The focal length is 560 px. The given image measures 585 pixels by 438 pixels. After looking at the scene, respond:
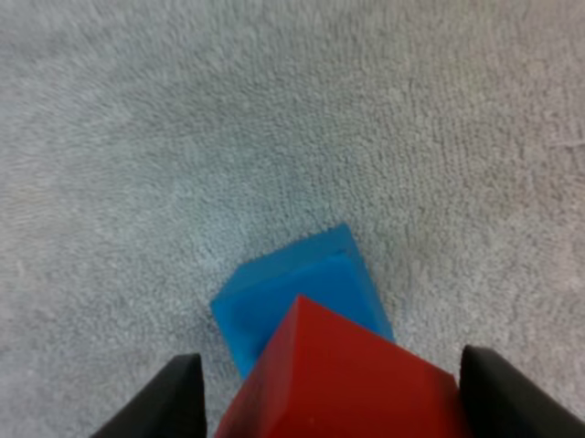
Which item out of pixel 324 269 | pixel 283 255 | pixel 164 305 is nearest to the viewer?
pixel 324 269

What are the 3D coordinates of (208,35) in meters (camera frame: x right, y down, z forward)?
(-0.027, -0.059, 0.170)

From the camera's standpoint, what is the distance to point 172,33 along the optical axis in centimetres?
17.0

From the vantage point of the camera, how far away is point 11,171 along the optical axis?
181 mm

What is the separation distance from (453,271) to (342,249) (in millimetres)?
58

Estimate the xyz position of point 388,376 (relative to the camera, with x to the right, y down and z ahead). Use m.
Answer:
(0.016, 0.027, 0.101)

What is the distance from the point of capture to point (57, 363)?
0.642 feet

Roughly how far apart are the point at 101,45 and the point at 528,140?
5.30 inches

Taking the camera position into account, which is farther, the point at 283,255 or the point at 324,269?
the point at 283,255

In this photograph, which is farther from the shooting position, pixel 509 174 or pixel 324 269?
pixel 509 174

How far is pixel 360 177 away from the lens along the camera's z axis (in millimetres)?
178

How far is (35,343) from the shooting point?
0.637 feet

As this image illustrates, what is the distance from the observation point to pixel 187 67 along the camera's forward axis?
172mm

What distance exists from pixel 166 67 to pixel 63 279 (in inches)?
3.11

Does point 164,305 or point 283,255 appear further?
point 164,305

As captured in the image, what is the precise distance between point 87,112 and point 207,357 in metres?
0.090

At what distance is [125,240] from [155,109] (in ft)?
0.145

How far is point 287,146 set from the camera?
176 mm

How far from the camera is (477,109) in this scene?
172 millimetres

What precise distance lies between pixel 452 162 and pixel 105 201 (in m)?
0.112

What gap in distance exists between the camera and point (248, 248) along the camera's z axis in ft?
0.603

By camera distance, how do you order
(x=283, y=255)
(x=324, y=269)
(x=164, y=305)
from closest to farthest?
1. (x=324, y=269)
2. (x=283, y=255)
3. (x=164, y=305)

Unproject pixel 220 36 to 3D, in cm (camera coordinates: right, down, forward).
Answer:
(-2.4, -5.8, 17.0)
